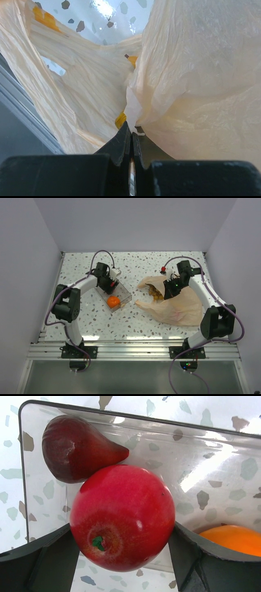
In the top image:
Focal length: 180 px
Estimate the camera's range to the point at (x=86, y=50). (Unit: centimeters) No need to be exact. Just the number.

25

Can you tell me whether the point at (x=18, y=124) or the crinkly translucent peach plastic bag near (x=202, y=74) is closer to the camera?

crinkly translucent peach plastic bag near (x=202, y=74)

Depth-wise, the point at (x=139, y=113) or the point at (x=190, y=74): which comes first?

point at (x=139, y=113)

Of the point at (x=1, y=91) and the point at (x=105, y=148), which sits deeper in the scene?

point at (x=1, y=91)

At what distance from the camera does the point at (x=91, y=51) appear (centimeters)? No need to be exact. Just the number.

26

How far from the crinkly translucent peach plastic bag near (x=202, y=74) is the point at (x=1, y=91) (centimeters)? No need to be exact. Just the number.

44

